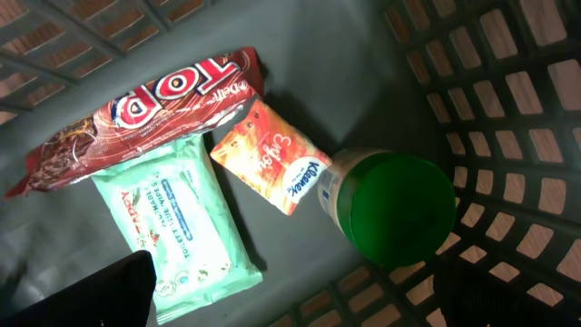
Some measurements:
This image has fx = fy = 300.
Question: Should I advise someone starting from the green-lidded bottle at (x=386, y=191) to search to the left in the image for the teal packet at (x=160, y=191)?
Answer: yes

Question: Looking through the camera, which side of the green-lidded bottle at (x=386, y=191) does the teal packet at (x=160, y=191) not sit on, right or left?
Answer: right

